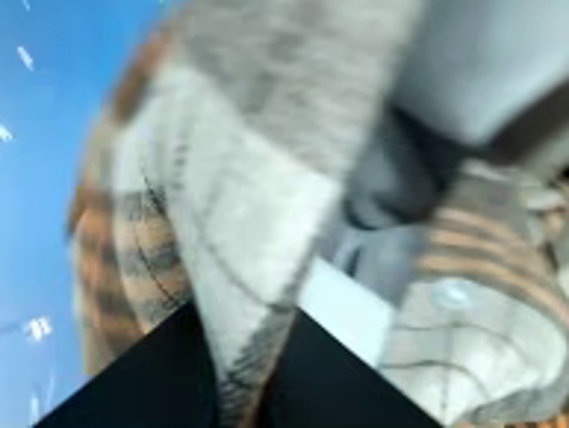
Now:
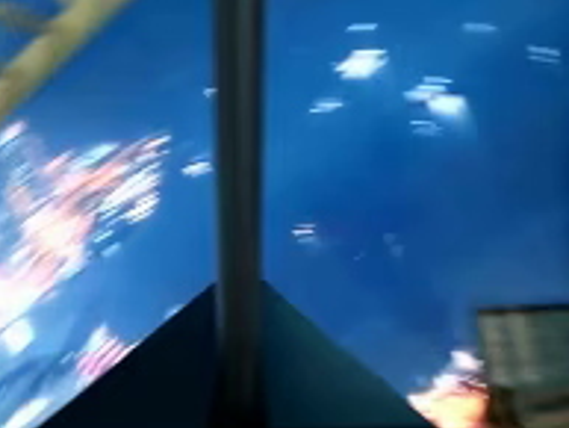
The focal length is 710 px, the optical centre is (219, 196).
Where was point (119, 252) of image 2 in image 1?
out of view
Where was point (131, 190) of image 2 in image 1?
out of view
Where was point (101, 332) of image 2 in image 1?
out of view
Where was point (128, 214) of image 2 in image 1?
out of view
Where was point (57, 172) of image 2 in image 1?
out of view
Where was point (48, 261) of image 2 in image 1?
out of view
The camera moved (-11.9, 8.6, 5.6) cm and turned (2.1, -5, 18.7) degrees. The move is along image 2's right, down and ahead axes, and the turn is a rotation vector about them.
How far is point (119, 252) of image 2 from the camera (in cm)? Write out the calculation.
Match in image 1: out of view, so can't triangulate
Estimated depth: about 44.5 cm
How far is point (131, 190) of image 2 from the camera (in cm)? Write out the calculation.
Match in image 1: out of view, so can't triangulate
Estimated depth: about 43.8 cm
